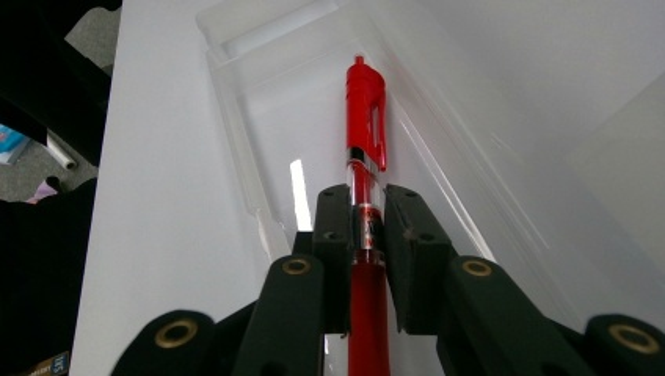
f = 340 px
how far away is the point at (x=450, y=126) from the camera in this shot
I need it in centimeters. No need to be exact.
roughly 13 cm

Which is farther away in this picture, the point at (x=171, y=298) or the point at (x=361, y=273)?
the point at (x=171, y=298)

At what distance from the camera does the point at (x=236, y=196) appear? I need it in centimeters. No need to be exact.
roughly 14 cm

does the point at (x=504, y=231) sit closer to the lens than the point at (x=422, y=97) does
yes

